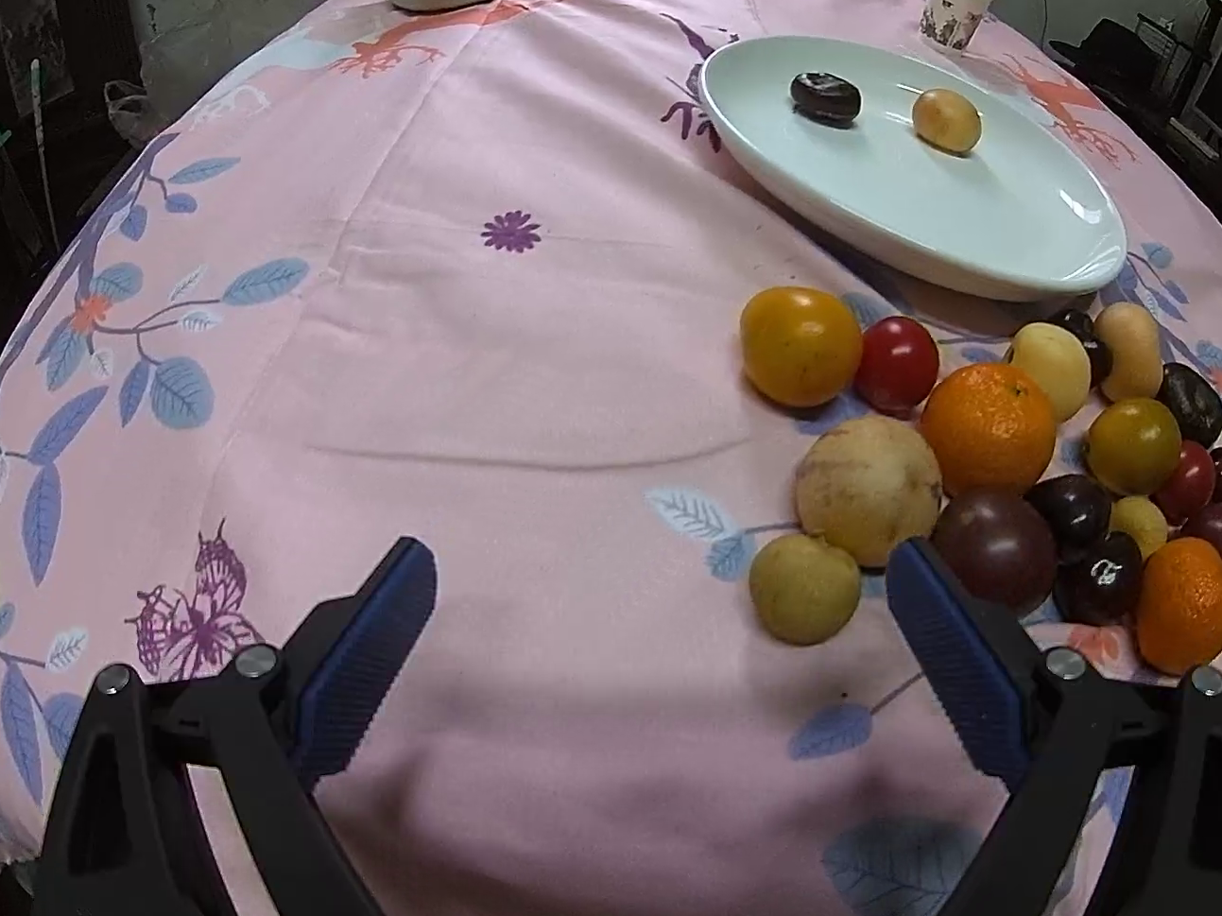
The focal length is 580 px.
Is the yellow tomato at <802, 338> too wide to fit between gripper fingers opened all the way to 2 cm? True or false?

True

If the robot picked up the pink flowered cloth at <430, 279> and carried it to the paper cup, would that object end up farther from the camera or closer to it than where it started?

Farther

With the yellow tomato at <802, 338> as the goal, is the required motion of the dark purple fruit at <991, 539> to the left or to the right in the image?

Left

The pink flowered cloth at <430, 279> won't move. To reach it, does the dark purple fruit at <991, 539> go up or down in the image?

Up

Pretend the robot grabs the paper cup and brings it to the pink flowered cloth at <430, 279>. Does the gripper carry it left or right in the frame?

Left

